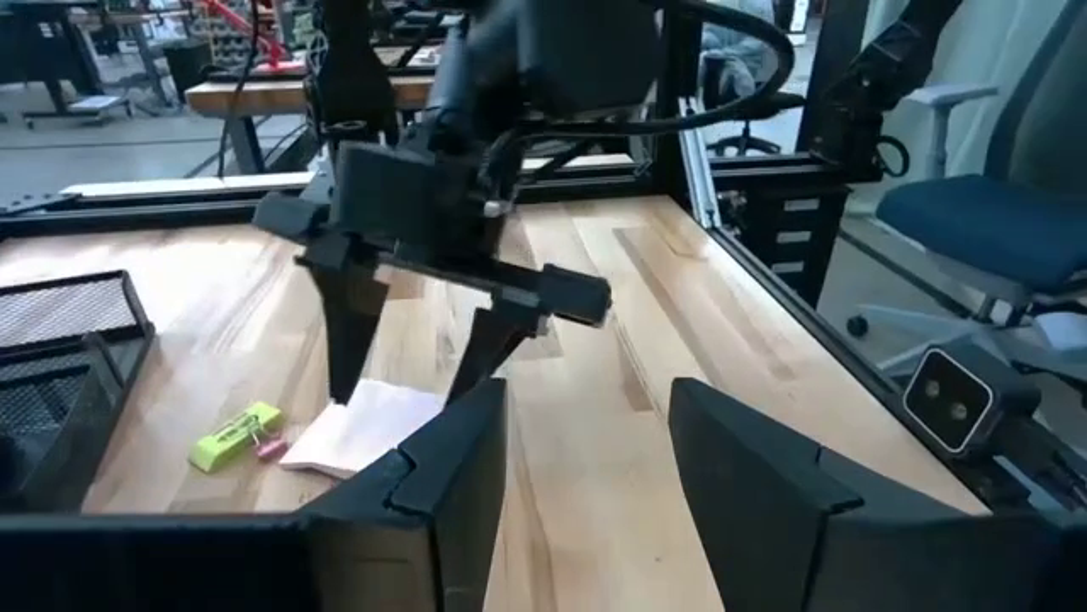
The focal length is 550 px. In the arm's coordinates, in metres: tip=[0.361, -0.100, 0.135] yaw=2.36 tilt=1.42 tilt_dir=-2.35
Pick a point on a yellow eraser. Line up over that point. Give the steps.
Yellow eraser: at (221, 444)
Where the gripper would land: below the picture
Offset right in the picture: about -0.195 m
Offset up in the picture: about 0.144 m
Picture right, in the arm's axes = (cos(yaw), sin(yaw)) = (cos(2.36), sin(2.36)) = (-0.710, 0.704)
Picture up, in the arm's axes = (-sin(yaw), cos(yaw)) = (-0.704, -0.710)
Move = offset right * picture right + offset up * picture up = -0.195 * (-0.710, 0.704) + 0.144 * (-0.704, -0.710) = (0.037, -0.240) m
Target = tip + move = (0.361, -0.100) + (0.037, -0.240) = (0.398, -0.340) m
Length of the move = sqrt(0.037^2 + (-0.240)^2) = 0.243 m
Lined up already (within 0.02 m)? 0.243 >= 0.02, so no
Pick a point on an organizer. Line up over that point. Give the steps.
Organizer: at (92, 362)
Where the gripper would land: below the picture
Offset right in the picture: about -0.275 m
Offset up in the picture: about 0.174 m
Picture right, in the arm's axes = (cos(yaw), sin(yaw)) = (cos(2.36), sin(2.36)) = (-0.710, 0.704)
Picture up, in the arm's axes = (-sin(yaw), cos(yaw)) = (-0.704, -0.710)
Move = offset right * picture right + offset up * picture up = -0.275 * (-0.710, 0.704) + 0.174 * (-0.704, -0.710) = (0.073, -0.317) m
Target = tip + move = (0.361, -0.100) + (0.073, -0.317) = (0.434, -0.417) m
Length of the move = sqrt(0.073^2 + (-0.317)^2) = 0.325 m
Lined up already (within 0.02 m)? 0.325 >= 0.02, so no
